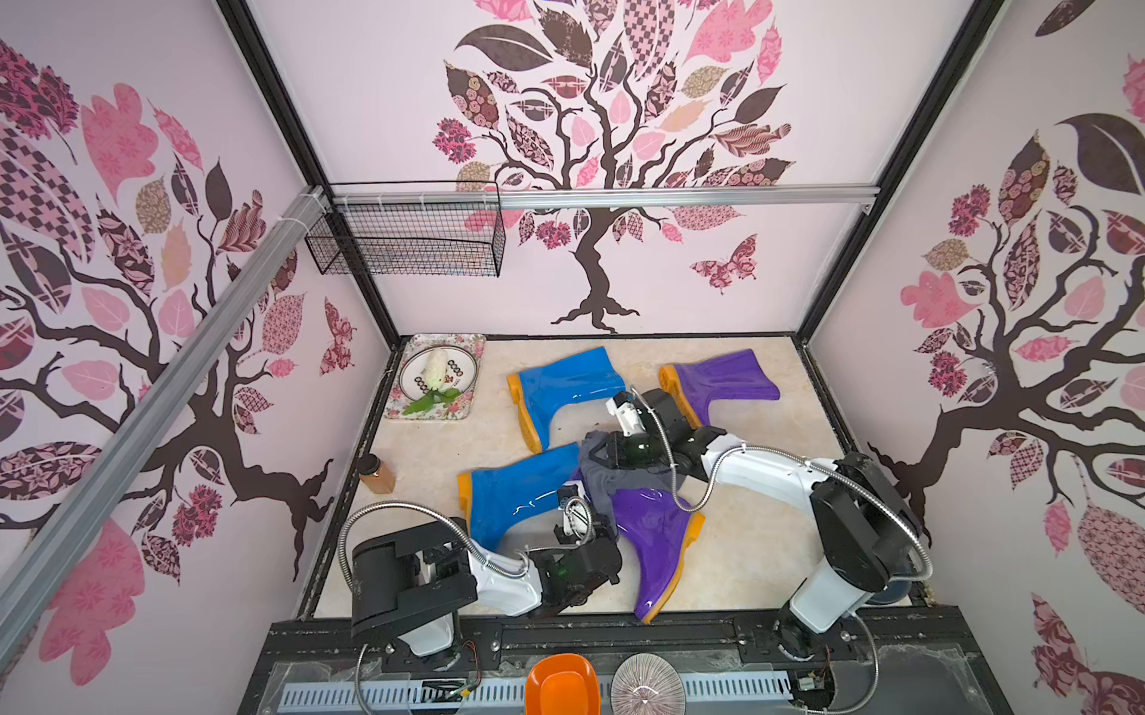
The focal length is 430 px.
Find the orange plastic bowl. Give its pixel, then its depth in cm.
(557, 683), 71.3 cm
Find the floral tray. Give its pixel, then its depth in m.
(436, 378), 1.082 m
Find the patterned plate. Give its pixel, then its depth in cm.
(461, 370), 113.7 cm
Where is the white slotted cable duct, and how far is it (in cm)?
(771, 684), 71.8 cm
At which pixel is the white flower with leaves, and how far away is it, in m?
(436, 361), 1.111 m
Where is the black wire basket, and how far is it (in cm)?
(376, 230), 96.4 cm
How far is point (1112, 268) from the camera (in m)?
0.551
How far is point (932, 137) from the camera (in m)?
0.832
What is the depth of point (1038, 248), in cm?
63.9
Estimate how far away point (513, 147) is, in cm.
87.8
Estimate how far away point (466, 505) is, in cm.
86.0
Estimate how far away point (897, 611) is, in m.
0.766
